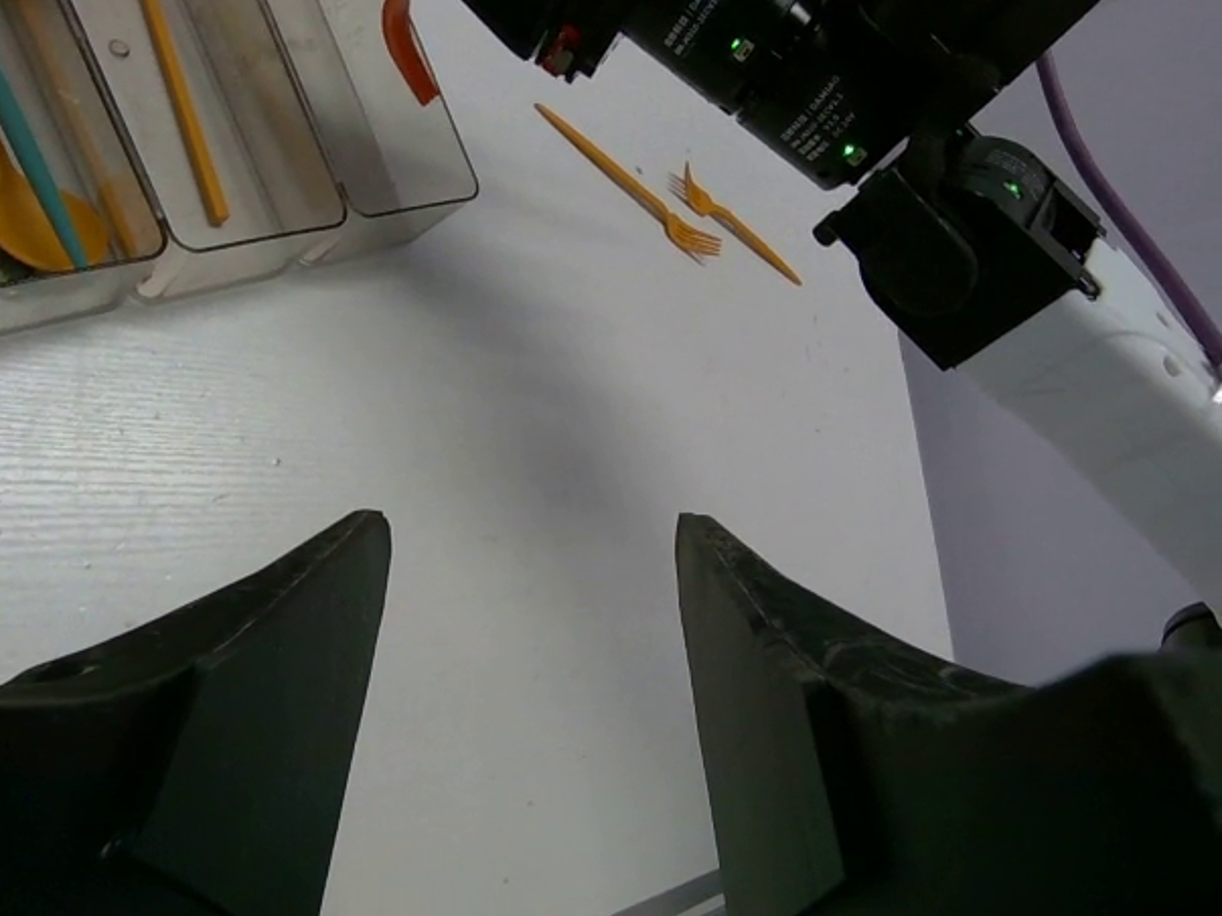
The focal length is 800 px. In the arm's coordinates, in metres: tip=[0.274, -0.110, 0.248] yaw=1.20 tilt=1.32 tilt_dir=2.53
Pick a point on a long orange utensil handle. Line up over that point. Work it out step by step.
Long orange utensil handle: pixel (197, 148)
Spot straight below the gripper: (148, 627)
Gap right in the image ≈ -0.019 m (measured parallel to the ground, though from here the point appears right of the landing spot)
Gap up in the image ≈ 0.212 m
Image right, in the arm's axes = (cos(yaw), sin(yaw)) = (cos(1.20), sin(1.20)) = (0.362, 0.932)
Image up, in the arm's axes = (-sin(yaw), cos(yaw)) = (-0.932, 0.362)
Move = gap right · image right + gap up · image up = -0.019 · (0.362, 0.932) + 0.212 · (-0.932, 0.362) = (-0.204, 0.059) m
Goal = tip + move = (0.274, -0.110) + (-0.204, 0.059) = (0.070, -0.051) m
Distance to move = √((-0.204)² + 0.059²) = 0.212 m
Lined up before the move (within 0.02 m)? 0.212 ≥ 0.02, so no
